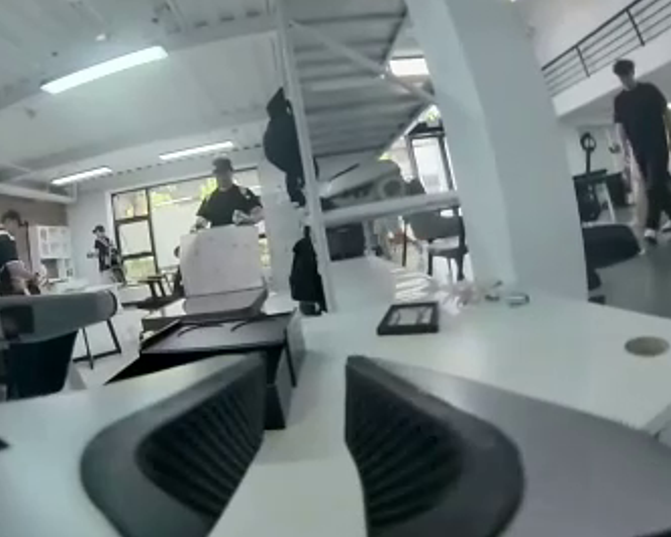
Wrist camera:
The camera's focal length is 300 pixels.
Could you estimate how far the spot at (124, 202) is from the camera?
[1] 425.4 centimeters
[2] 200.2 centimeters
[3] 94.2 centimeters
1
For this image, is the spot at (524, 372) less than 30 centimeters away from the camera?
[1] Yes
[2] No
2
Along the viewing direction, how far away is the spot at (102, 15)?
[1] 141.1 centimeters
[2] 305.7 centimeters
1
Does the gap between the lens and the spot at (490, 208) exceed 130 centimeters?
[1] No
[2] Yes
1
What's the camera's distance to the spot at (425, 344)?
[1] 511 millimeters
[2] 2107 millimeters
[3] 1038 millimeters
1
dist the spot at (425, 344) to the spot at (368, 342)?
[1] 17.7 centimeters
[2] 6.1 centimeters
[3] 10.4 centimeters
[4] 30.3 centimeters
3
